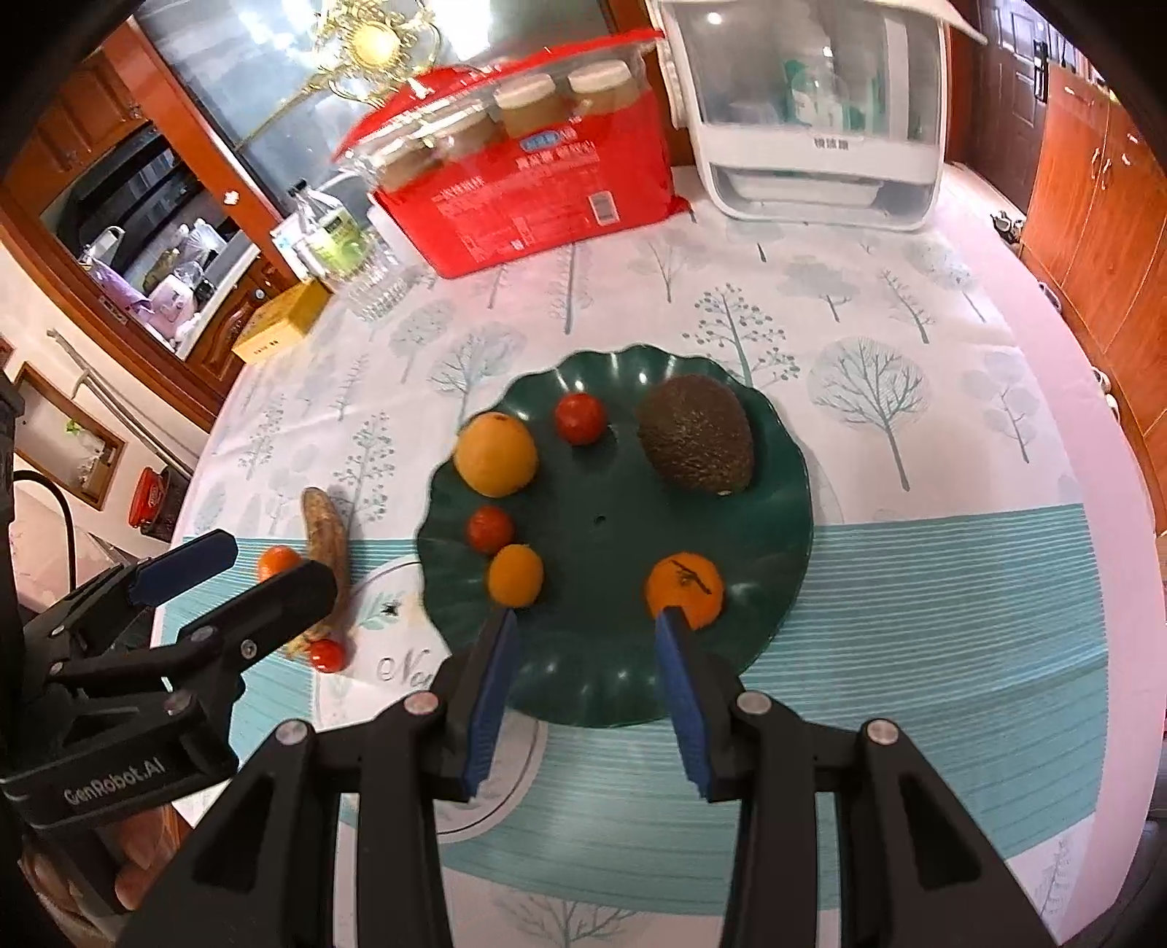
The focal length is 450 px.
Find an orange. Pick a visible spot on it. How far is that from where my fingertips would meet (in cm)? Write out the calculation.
Where the fingertips would meet: at (589, 624), depth ~ 12.9 cm
Orange: at (686, 580), depth ~ 21.0 cm
Forward = object depth - fingertip depth = 21.0 - 12.9 = 8.1 cm
Right of the fingertips ~ 4.8 cm
Down from the fingertips ~ 0.2 cm
Distance = sqrt(forward**2 + right**2 + down**2) = sqrt(8.1**2 + 4.8**2 + 0.2**2) = 9.4 cm
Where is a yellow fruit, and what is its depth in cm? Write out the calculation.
Position in the image: (496, 459)
Edge pixels: (471, 421), (520, 488)
Span in pixels = sqrt((520 - 471)**2 + (488 - 421)**2) = 83 px
Physical span ~ 5.3 cm
Distance from the camera = focal length * physical span / span in pixels = 450 * 5.3 / 83 = 28.7 cm
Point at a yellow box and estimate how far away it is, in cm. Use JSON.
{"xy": [281, 321], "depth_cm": 51.1}
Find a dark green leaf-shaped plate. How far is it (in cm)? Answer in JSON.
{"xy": [597, 511], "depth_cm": 27.3}
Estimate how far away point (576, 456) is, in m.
0.29
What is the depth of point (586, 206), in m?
0.38
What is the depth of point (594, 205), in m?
0.38
